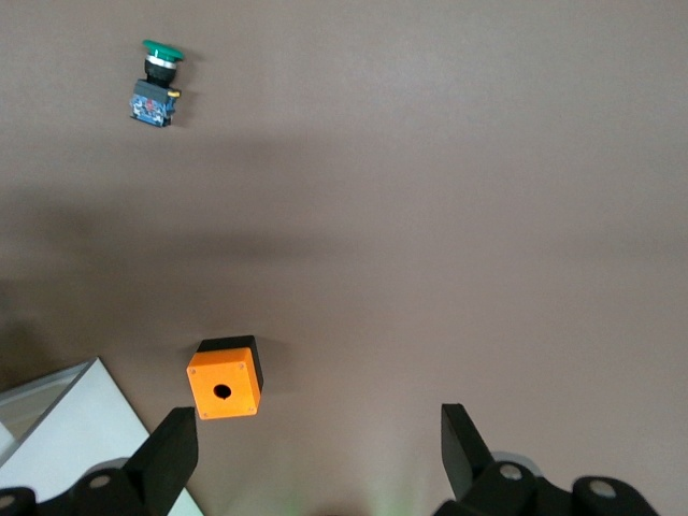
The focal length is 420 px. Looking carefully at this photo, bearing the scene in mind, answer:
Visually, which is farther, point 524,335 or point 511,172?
point 524,335

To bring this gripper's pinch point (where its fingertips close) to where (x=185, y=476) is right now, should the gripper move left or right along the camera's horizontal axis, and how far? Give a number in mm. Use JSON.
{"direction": "left", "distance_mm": 43}

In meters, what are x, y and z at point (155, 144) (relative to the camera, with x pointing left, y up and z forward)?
(0.215, 0.130, 0.465)

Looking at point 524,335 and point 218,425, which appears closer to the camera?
point 524,335

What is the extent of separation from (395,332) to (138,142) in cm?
38.7

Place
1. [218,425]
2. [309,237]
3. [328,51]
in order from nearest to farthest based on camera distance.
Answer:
1. [328,51]
2. [309,237]
3. [218,425]

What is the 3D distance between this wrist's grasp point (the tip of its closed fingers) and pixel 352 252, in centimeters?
35.8

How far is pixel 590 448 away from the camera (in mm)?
635

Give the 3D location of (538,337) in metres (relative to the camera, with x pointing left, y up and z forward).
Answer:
(-0.261, -0.105, 0.564)

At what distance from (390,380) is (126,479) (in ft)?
1.651

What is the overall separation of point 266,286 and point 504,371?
13.80 inches

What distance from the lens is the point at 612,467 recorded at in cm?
64.9

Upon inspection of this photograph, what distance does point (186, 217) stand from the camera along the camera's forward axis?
49.5cm

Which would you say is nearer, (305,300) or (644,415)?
(305,300)

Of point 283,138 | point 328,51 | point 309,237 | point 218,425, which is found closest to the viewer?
point 328,51

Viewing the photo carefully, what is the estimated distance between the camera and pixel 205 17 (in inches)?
16.66

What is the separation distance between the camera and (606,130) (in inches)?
18.60

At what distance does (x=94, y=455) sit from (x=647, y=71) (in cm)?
76.4

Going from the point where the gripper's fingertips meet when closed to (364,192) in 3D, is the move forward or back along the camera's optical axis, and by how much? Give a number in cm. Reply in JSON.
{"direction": "forward", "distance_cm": 32.6}

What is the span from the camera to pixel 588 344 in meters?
0.570

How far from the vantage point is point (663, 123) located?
471 millimetres

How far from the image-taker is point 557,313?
0.552 m

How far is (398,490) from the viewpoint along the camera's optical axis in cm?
65.5

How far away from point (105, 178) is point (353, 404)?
1.417 ft

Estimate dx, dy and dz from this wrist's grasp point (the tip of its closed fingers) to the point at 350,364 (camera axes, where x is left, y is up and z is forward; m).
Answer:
(-0.017, -0.085, 0.407)

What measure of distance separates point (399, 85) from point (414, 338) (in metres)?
0.316

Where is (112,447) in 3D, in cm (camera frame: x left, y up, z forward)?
(29.3, -23.6, 51.6)
